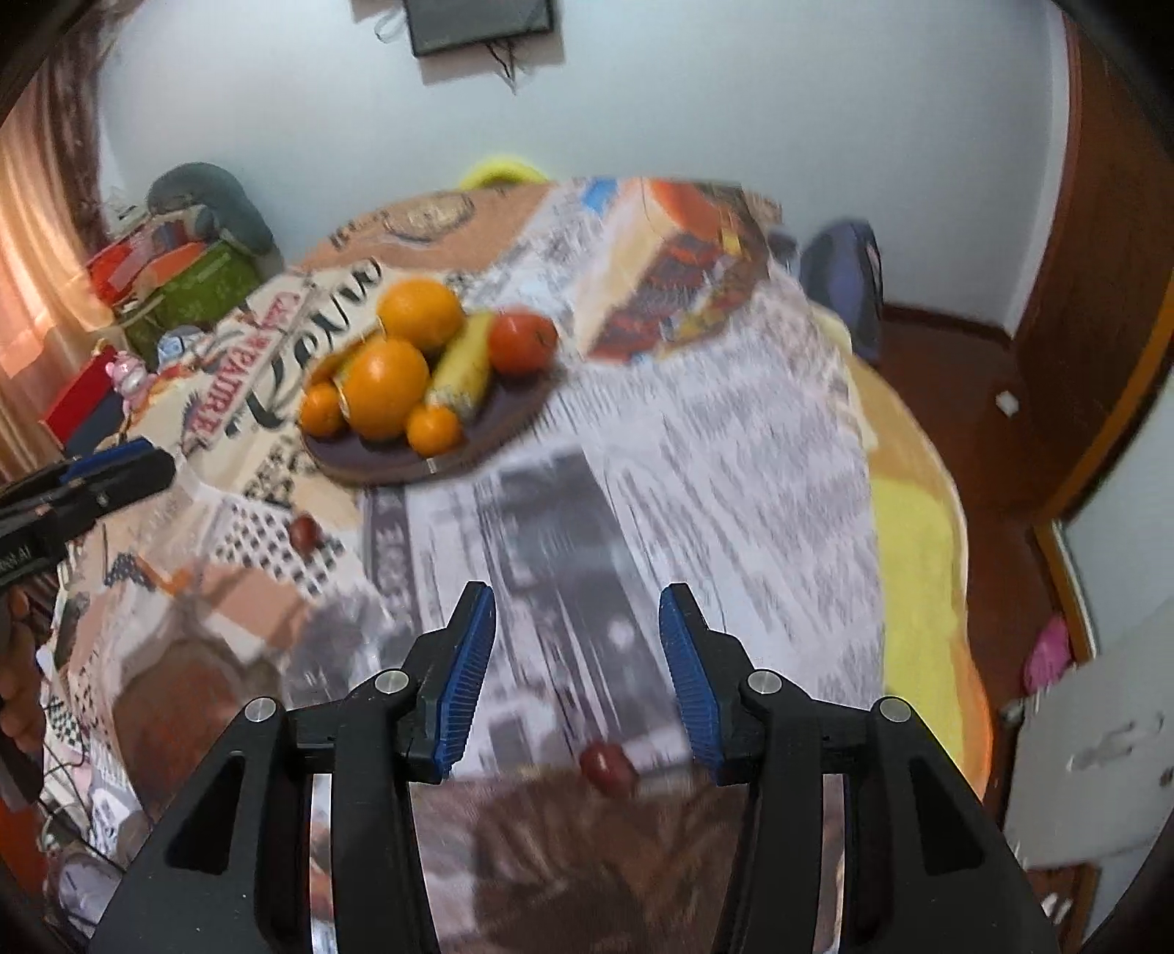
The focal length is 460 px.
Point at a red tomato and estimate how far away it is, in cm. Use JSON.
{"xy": [523, 339], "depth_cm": 28.2}
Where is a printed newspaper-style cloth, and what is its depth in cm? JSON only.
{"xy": [695, 448], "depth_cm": 27.1}
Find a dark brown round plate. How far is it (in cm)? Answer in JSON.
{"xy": [511, 405], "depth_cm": 29.9}
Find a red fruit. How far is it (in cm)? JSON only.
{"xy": [605, 766], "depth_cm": 15.8}
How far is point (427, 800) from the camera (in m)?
0.150
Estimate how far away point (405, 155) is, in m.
1.054
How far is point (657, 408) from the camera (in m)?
0.291
